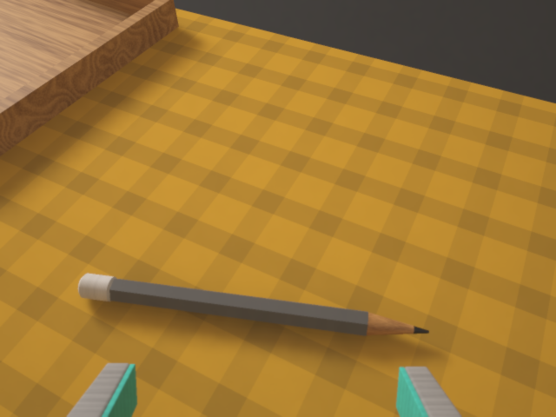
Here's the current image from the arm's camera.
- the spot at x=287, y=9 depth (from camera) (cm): 31
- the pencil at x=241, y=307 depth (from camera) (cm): 16
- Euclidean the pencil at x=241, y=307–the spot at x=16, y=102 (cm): 15
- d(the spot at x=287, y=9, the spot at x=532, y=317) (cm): 24
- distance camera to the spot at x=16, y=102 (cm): 22
